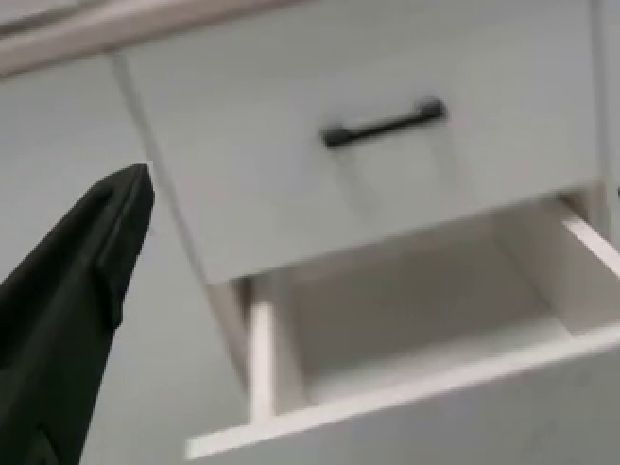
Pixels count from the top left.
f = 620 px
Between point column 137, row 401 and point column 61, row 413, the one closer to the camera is point column 61, row 413.
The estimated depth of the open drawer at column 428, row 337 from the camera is 0.69 m.
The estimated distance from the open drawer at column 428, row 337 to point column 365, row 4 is 0.38 m.
